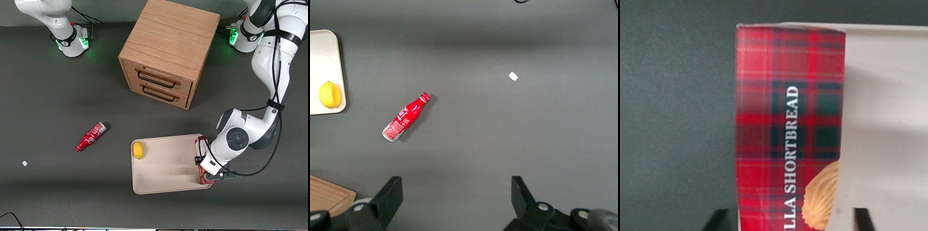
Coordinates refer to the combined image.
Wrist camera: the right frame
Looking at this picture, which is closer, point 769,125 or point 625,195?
point 769,125

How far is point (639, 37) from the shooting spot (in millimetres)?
224

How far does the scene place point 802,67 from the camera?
0.111 metres

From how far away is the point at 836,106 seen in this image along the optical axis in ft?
0.366

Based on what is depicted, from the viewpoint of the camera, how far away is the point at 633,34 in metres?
0.224

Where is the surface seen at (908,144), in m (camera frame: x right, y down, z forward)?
(0.098, 0.021, 0.226)

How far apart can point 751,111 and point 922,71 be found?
164 mm

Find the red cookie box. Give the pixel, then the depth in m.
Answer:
(787, 162), 0.112 m

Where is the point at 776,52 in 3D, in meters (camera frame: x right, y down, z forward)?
(0.001, -0.021, 0.110)

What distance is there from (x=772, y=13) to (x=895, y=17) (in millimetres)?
88

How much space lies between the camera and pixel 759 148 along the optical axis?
0.112m

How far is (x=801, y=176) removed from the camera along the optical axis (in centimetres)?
11.2

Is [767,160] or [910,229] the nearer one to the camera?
[767,160]

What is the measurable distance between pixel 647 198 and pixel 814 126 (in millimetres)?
163

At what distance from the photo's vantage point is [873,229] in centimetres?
12.7

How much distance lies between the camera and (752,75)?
0.111 metres
